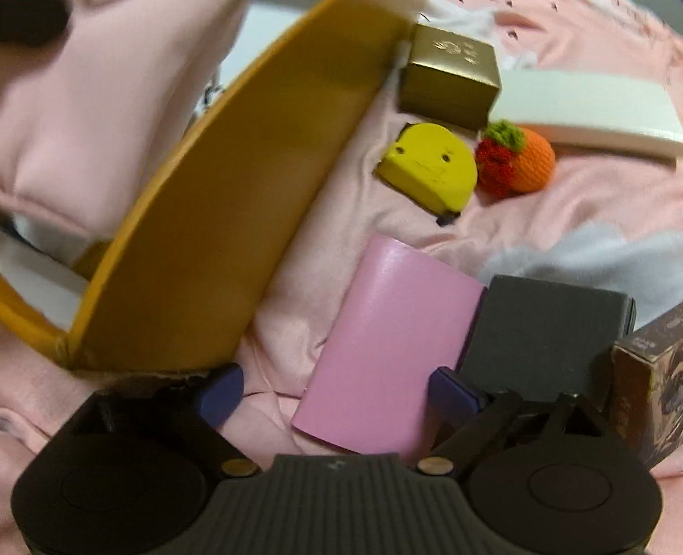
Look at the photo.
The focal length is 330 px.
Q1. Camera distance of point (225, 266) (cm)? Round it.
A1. 10

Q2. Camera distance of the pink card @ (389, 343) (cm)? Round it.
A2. 15

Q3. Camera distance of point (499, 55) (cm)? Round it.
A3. 21

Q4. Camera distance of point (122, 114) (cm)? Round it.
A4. 6

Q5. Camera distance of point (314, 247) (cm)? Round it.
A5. 17

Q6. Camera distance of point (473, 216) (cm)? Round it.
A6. 19

